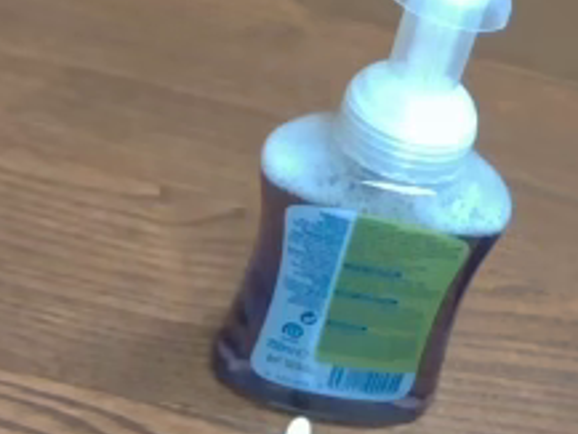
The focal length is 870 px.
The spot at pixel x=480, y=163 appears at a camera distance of 277mm.
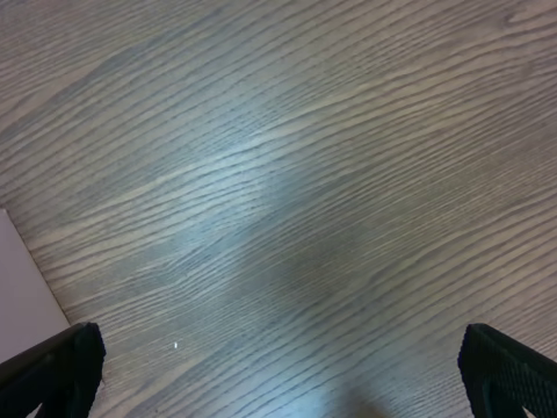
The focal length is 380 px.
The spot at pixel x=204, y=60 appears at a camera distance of 346mm.
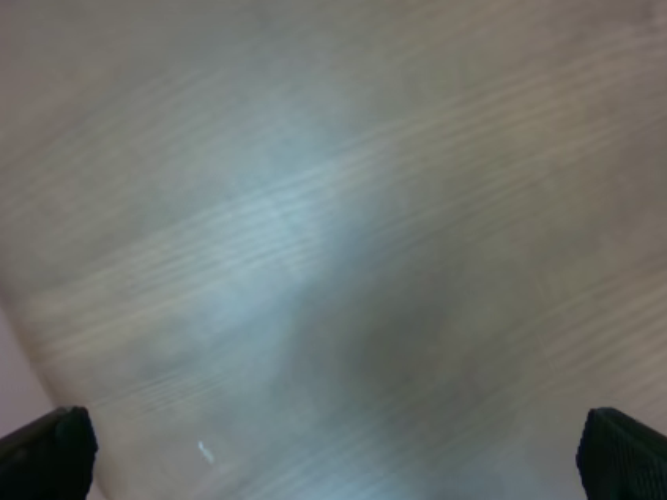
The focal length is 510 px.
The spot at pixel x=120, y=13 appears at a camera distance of 364mm.
